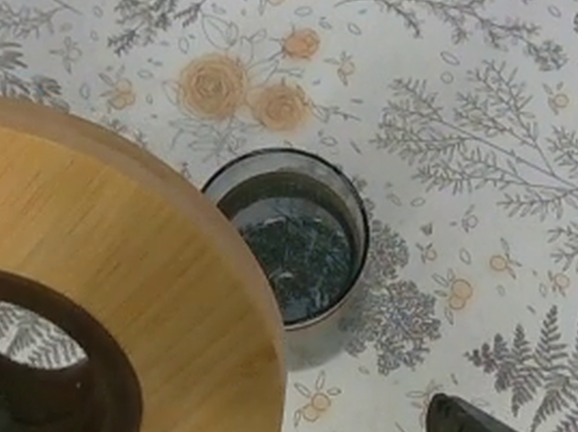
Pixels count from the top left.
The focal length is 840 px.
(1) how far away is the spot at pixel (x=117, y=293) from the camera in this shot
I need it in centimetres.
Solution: 15.3
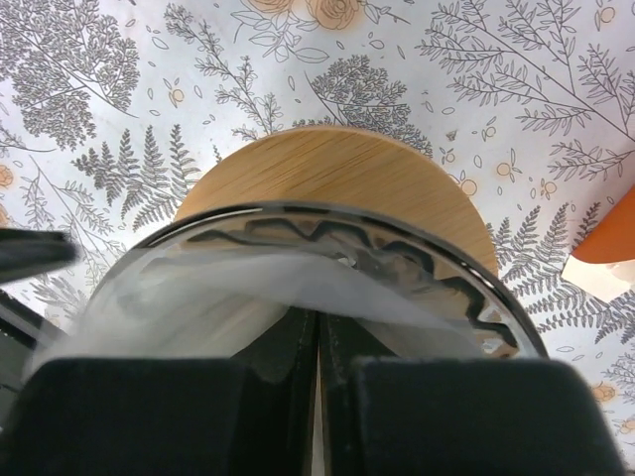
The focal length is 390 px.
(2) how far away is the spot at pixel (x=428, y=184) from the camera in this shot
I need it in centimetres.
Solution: 11.9
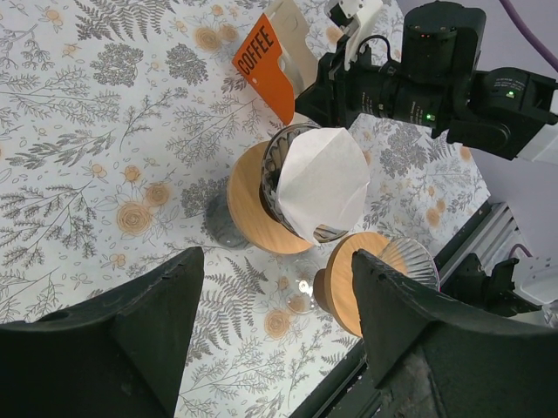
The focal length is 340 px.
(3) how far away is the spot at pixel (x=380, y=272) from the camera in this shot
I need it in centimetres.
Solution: 11.2
